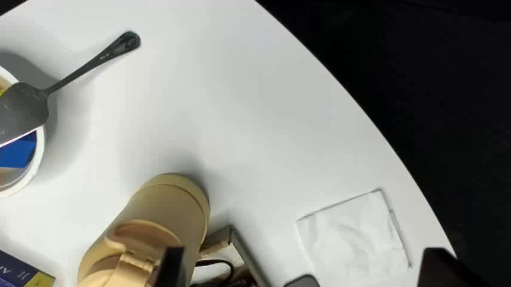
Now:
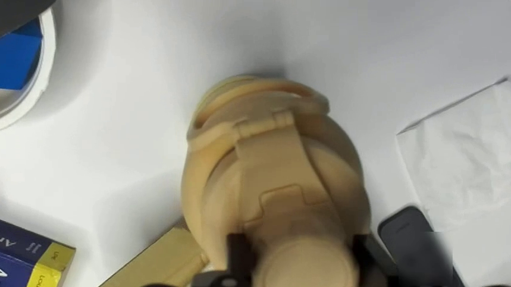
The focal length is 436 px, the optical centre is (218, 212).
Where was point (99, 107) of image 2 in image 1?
[78, 181]
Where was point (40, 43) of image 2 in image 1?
[35, 144]
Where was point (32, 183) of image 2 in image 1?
[28, 228]
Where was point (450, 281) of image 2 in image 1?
out of view
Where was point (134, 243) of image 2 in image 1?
hidden
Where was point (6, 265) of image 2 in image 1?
[1, 286]
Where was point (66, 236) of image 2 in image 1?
[48, 268]
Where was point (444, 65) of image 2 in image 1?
[330, 175]
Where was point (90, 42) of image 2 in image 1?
[75, 137]
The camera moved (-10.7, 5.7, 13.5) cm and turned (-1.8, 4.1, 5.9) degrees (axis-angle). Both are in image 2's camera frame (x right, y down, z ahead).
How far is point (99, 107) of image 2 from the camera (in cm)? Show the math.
Match in image 1: (78, 181)
Lens distortion: small
Without the rotation = (78, 181) rotated by (1.8, -4.1, -5.9) degrees = (39, 183)
Shift in y = 183 - 107 = 76 px
Pixels from centre = 183 - 212 = -29 px
Depth = (focal length * move down - pixels from centre * move ahead) / shift = (436 * 5.7 - (-29) * 13.5) / 76 = (2485.2 - (-391.5)) / 76 = 2876.7 / 76 = 37.9 cm
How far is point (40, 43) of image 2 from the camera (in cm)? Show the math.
Match in image 1: (35, 144)
Lens distortion: small
Without the rotation = (35, 144) rotated by (1.8, -4.1, -5.9) degrees = (-11, 149)
Shift in y = 149 - 43 = 106 px
Pixels from centre = 149 - 212 = -63 px
Depth = (focal length * move down - pixels from centre * move ahead) / shift = (436 * 5.7 - (-63) * 13.5) / 106 = (2485.2 - (-850.5)) / 106 = 3335.7 / 106 = 31.5 cm
